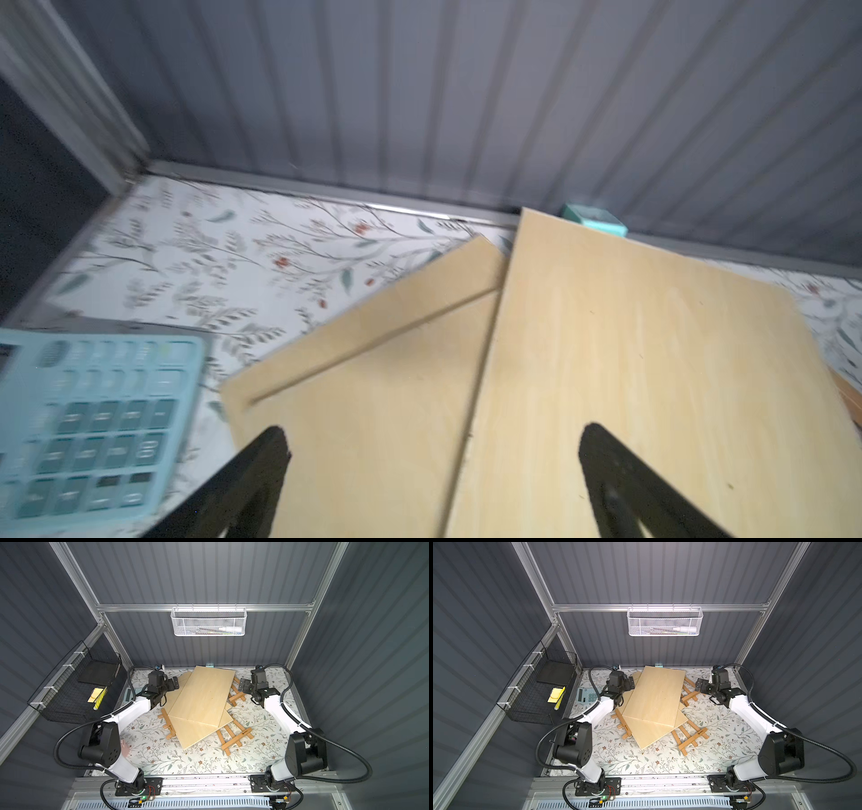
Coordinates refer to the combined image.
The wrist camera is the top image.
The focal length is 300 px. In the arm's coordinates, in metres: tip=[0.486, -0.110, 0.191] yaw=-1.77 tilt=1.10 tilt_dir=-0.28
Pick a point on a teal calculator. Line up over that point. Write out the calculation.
Teal calculator: at (92, 429)
Spot straight below the gripper: (399, 472)
Gap right in the image ≈ -0.219 m
Gap up in the image ≈ 0.024 m
Image right, in the arm's axes = (cos(yaw), sin(yaw)) = (cos(-1.77), sin(-1.77)) = (-0.198, -0.980)
Image up, in the arm's axes = (-sin(yaw), cos(yaw)) = (0.980, -0.198)
Move = gap right × image right + gap up × image up = -0.219 × (-0.198, -0.980) + 0.024 × (0.980, -0.198) = (0.067, 0.210) m
Goal = tip + move = (0.486, -0.110) + (0.067, 0.210) = (0.553, 0.100) m
Length of the move = √(0.067² + 0.210²) = 0.220 m
Lined up before moving (within 0.02 m)? 0.220 ≥ 0.02, so no
